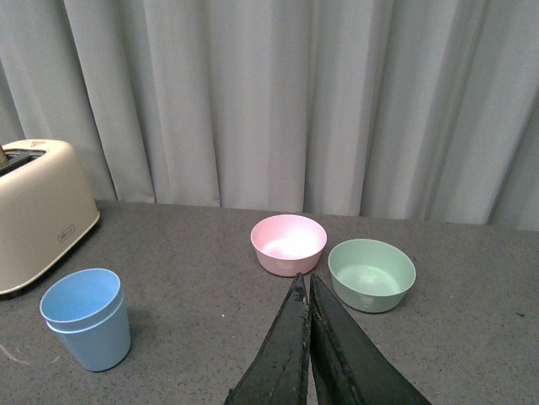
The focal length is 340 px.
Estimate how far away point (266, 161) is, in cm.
63.0
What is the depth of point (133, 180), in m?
0.682
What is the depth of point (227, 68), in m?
0.559
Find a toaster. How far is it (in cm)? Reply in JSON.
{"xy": [47, 202], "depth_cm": 51.1}
